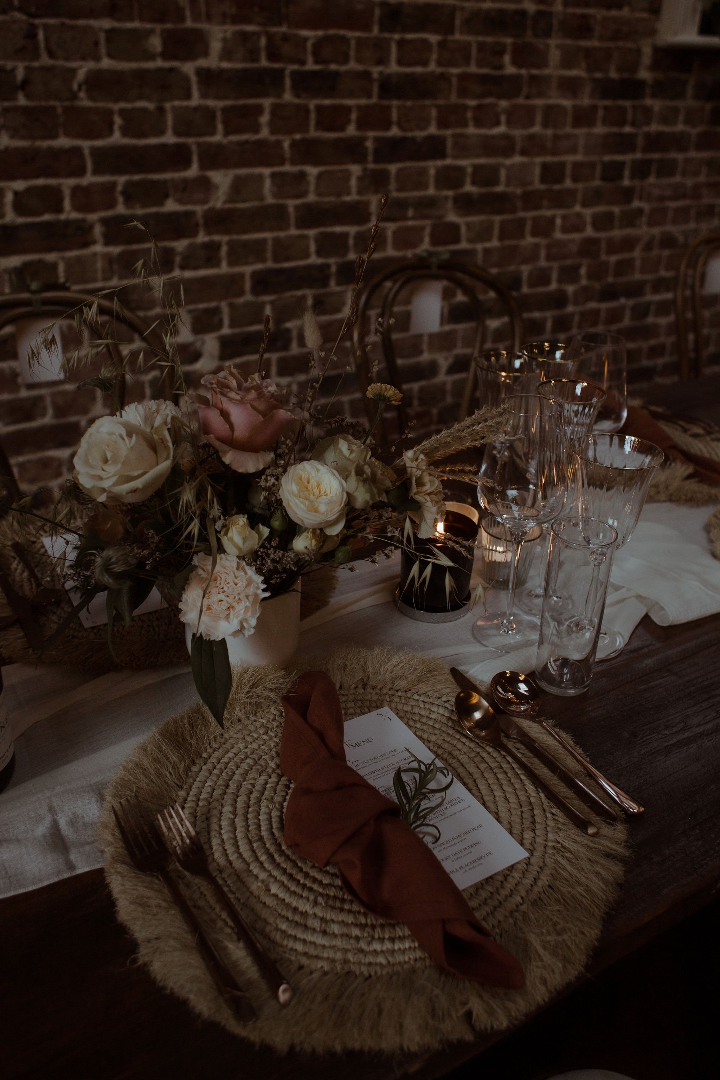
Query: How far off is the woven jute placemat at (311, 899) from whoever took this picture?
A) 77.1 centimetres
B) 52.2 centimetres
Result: A
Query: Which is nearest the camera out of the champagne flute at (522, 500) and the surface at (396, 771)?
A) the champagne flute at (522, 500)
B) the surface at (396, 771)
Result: B
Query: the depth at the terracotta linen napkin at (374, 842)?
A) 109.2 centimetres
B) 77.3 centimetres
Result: B
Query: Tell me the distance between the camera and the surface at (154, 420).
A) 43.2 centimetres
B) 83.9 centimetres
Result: B
